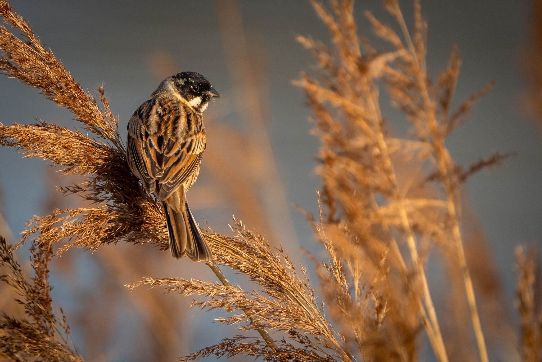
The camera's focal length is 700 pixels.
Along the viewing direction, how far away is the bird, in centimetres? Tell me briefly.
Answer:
Seen from the camera, the bird lies at a depth of 52.1 cm.
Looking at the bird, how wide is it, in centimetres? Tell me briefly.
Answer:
The bird has a width of 5.5 cm.
